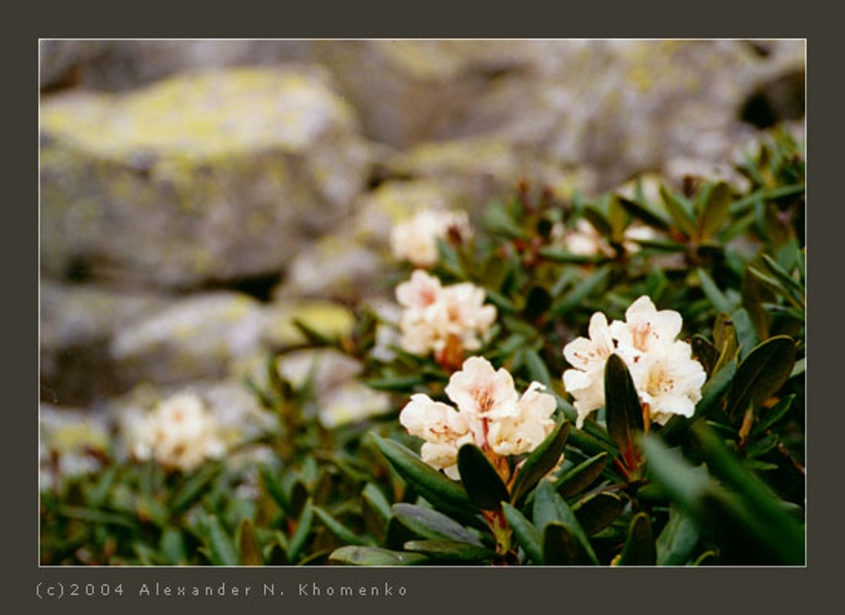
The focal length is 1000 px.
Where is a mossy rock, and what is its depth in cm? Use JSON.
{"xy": [195, 176], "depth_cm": 160.5}
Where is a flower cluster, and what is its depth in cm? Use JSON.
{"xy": [480, 417], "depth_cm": 58.4}
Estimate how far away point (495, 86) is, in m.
1.898
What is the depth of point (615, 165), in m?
1.431
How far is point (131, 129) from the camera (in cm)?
162.1
